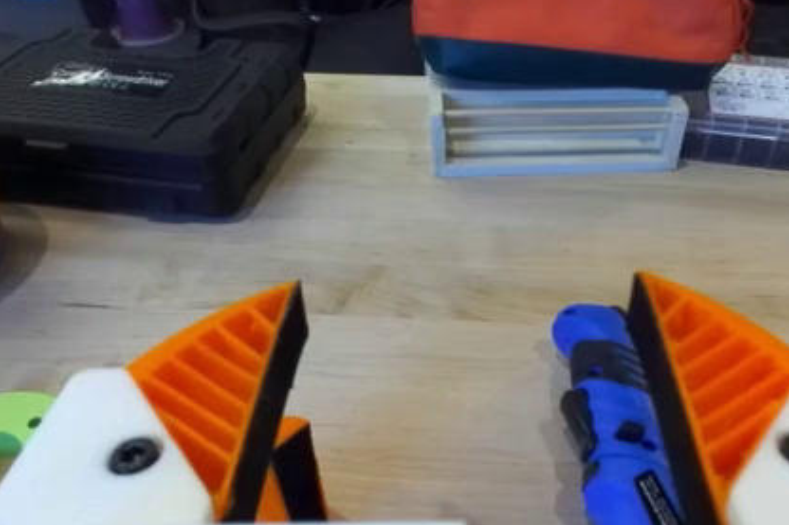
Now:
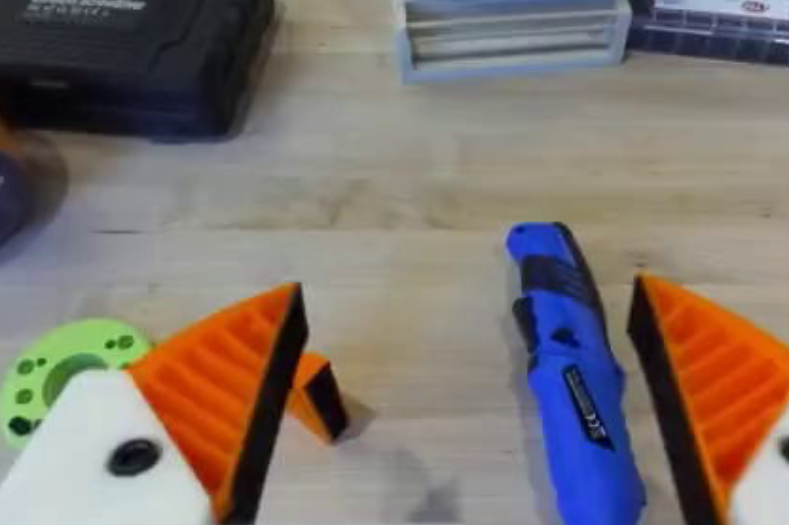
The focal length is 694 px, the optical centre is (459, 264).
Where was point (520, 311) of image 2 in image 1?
[570, 406]
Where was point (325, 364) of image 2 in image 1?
[304, 427]
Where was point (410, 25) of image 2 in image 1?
[447, 113]
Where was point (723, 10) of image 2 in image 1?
[788, 117]
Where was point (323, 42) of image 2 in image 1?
[352, 141]
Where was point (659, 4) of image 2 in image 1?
[716, 110]
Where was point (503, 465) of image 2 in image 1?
out of view
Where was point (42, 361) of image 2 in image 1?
out of view
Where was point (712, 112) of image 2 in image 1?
[785, 218]
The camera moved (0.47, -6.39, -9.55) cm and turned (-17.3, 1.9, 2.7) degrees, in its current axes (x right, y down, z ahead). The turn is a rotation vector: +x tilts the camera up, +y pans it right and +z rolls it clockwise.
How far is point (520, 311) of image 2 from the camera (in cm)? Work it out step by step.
In image 1: (570, 406)
Lens distortion: small
Without the rotation = (570, 406) rotated by (17.3, -1.9, -2.7) degrees = (546, 189)
Shift in y = 189 - 311 = -122 px
Pixels from centre = 189 - 264 = -75 px
Depth = (focal length × move down - pixels from centre × move ahead) / shift = (694 × (-6.39) - (-75) × (-9.55)) / (-122) = (-4434.66 - 716.25) / (-122) = -5150.91 / (-122) = 42.2 cm
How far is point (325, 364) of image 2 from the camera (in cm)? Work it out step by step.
In image 1: (304, 427)
Lens distortion: small
Without the rotation = (304, 427) rotated by (17.3, -1.9, -2.7) degrees = (287, 222)
Shift in y = 222 - 364 = -142 px
Pixels from centre = 222 - 264 = -42 px
Depth = (focal length × move down - pixels from centre × move ahead) / shift = (694 × (-6.39) - (-42) × (-9.55)) / (-142) = (-4434.66 - 401.1) / (-142) = -4835.76 / (-142) = 34.1 cm
